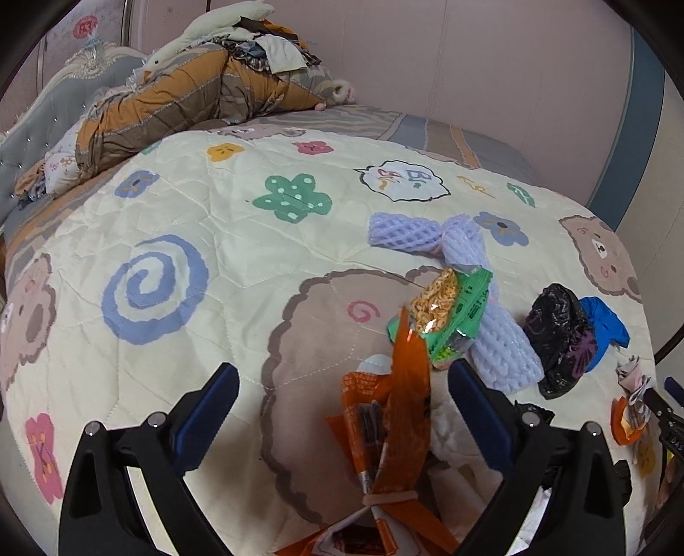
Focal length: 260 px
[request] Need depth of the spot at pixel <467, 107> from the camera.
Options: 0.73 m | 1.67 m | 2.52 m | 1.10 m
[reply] 1.10 m
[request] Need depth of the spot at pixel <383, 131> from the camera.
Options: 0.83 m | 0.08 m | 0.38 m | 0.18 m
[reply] 0.83 m
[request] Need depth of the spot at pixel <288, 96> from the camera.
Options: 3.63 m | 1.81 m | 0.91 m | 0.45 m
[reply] 0.91 m
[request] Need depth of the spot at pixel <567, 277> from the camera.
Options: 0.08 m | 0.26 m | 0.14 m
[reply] 0.26 m
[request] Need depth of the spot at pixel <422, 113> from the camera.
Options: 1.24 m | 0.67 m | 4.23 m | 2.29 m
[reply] 1.24 m
